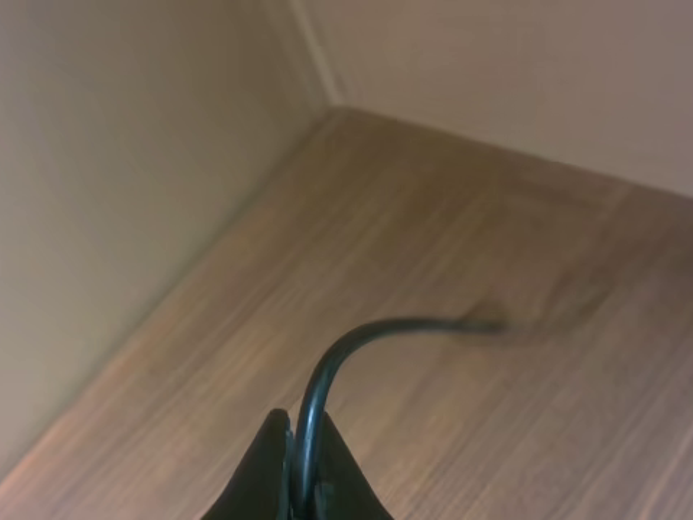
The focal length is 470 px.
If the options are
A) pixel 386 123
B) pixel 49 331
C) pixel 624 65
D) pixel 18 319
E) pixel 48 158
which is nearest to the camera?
pixel 624 65

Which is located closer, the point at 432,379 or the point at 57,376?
the point at 432,379

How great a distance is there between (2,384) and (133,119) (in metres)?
0.33

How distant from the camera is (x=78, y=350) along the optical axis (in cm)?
54.0

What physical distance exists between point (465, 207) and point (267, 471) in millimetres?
483

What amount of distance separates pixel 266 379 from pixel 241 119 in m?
0.33

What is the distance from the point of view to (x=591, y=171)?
49.2 centimetres

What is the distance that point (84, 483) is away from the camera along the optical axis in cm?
48.0

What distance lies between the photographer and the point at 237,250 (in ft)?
1.96

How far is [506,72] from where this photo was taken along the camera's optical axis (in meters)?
0.46

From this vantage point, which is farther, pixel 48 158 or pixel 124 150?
pixel 124 150

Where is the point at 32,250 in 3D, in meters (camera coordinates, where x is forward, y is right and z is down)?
(0.455, -0.327, -0.010)

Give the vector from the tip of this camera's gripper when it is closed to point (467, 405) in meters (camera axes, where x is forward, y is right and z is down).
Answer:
(0.314, 0.111, 0.088)

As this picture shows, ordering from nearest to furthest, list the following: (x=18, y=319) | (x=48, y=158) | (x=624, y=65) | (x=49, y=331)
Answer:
(x=624, y=65)
(x=48, y=158)
(x=18, y=319)
(x=49, y=331)

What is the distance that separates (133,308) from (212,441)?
21.6cm

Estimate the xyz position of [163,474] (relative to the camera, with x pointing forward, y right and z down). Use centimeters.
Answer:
(45.8, -18.6, 21.8)

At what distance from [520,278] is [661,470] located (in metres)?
0.18

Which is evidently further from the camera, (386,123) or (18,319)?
(386,123)

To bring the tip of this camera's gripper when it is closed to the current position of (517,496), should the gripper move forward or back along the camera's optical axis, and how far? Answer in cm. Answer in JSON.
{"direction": "forward", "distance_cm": 26.8}

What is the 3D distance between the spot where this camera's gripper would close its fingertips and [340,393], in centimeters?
36.6

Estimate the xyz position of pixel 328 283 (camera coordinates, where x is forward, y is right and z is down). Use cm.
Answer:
(52.3, -2.1, 2.6)

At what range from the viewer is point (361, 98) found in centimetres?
64.1

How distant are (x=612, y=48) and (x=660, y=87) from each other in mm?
47

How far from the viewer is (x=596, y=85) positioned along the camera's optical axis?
1.357 feet

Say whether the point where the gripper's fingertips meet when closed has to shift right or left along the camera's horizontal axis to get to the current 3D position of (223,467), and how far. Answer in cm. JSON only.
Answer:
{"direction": "left", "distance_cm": 11.0}

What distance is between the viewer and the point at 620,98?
409 mm

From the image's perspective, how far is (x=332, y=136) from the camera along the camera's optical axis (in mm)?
656
